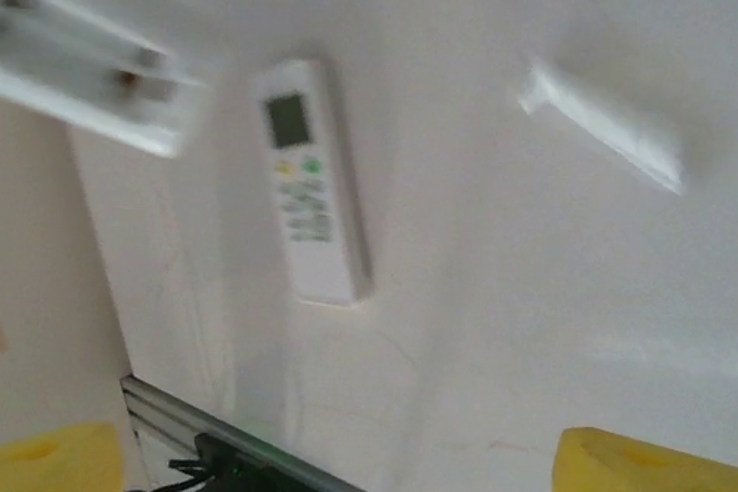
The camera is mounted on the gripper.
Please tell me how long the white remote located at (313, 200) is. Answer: 13.0 centimeters
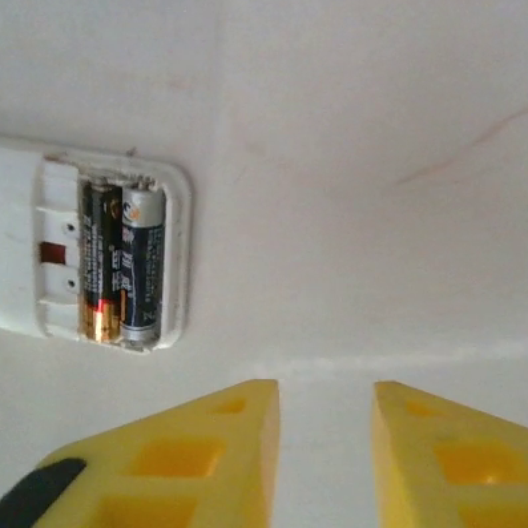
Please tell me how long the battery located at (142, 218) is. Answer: 4.3 centimeters
